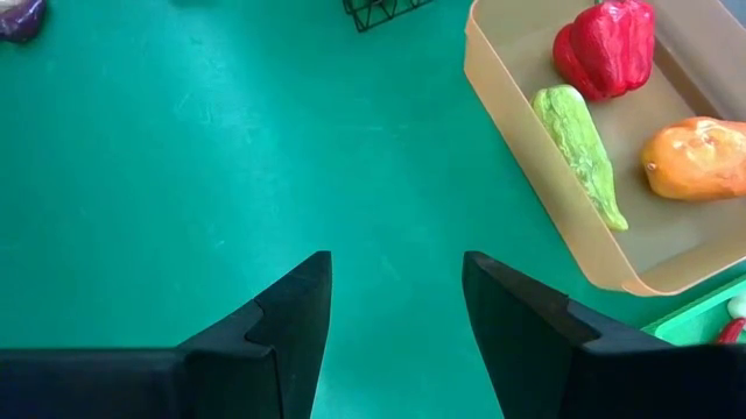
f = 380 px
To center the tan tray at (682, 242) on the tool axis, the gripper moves 0.24 m right and 0.08 m down.
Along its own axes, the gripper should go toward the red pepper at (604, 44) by 0.17 m right and 0.07 m up.
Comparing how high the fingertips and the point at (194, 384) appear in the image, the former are higher.
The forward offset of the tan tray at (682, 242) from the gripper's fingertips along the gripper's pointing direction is 0.18 m.
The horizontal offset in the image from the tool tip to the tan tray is 0.24 m right.
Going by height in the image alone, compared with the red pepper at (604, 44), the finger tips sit lower.
